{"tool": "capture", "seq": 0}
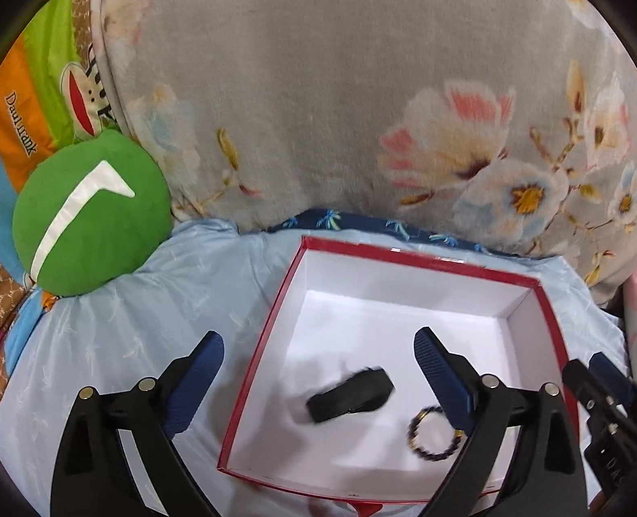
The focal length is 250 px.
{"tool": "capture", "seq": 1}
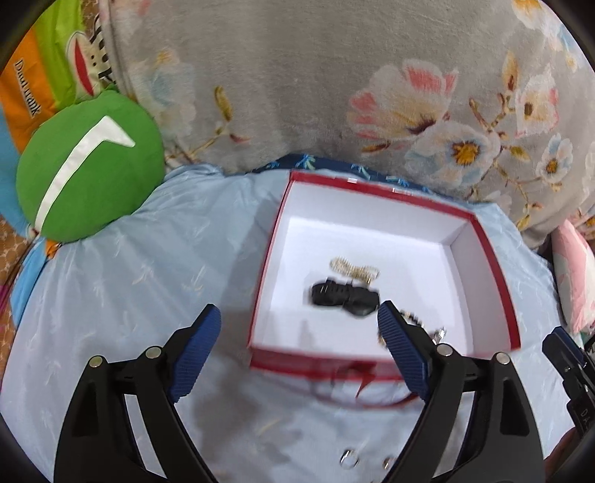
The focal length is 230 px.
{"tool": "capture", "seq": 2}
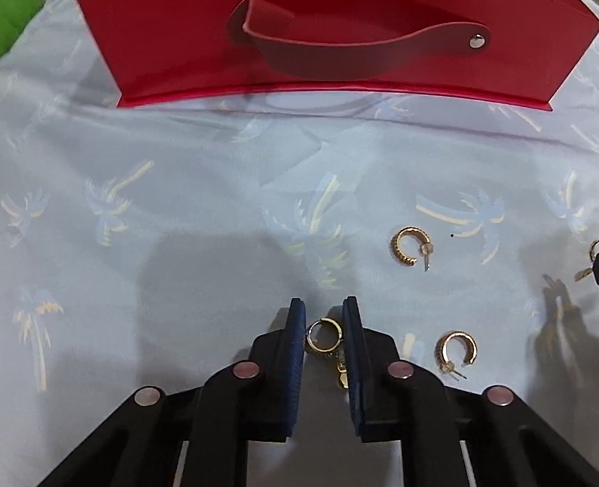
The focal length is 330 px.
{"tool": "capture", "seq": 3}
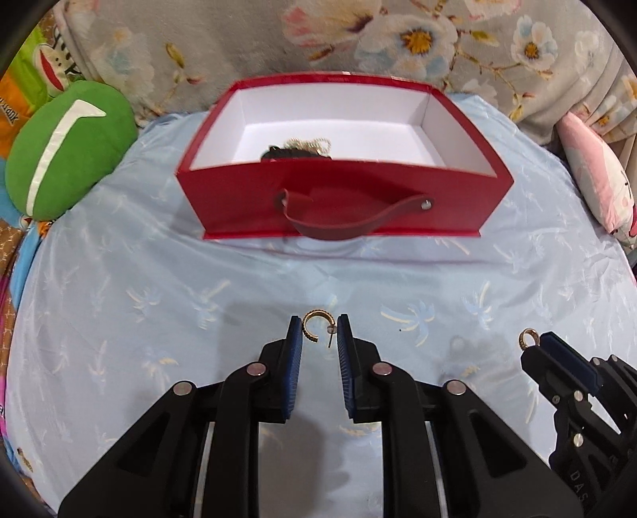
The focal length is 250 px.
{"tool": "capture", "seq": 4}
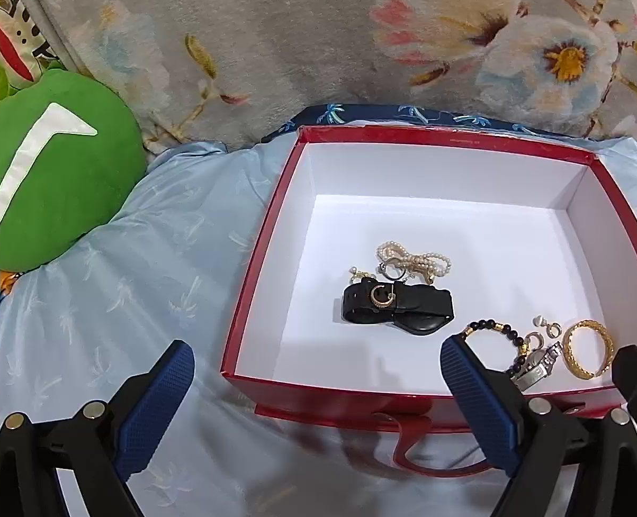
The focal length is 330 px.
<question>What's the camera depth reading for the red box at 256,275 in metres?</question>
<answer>~0.215 m</answer>
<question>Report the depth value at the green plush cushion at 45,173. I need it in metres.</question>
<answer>~0.332 m</answer>
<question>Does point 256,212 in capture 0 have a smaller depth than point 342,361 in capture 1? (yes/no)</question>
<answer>no</answer>
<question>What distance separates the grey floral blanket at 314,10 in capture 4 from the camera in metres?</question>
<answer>~0.285 m</answer>
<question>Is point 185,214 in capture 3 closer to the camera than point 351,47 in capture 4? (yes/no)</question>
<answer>yes</answer>
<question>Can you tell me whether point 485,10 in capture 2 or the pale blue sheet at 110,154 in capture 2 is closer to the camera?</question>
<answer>point 485,10 in capture 2</answer>
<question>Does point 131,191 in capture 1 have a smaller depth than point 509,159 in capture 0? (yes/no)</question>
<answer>no</answer>
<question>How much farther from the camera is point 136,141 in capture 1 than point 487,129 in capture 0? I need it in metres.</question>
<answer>0.107 m</answer>
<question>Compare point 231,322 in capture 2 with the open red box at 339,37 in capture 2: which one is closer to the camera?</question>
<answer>point 231,322 in capture 2</answer>
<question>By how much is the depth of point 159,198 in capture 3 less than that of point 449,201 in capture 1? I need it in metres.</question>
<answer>0.130 m</answer>
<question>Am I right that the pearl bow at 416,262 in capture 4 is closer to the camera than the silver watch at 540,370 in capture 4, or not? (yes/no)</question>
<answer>no</answer>
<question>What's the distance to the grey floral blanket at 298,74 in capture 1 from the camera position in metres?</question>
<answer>~0.290 m</answer>
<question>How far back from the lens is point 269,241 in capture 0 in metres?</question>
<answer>~0.390 m</answer>
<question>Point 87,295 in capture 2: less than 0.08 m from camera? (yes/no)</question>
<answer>no</answer>
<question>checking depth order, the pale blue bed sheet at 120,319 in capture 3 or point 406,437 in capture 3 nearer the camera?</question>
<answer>point 406,437 in capture 3</answer>
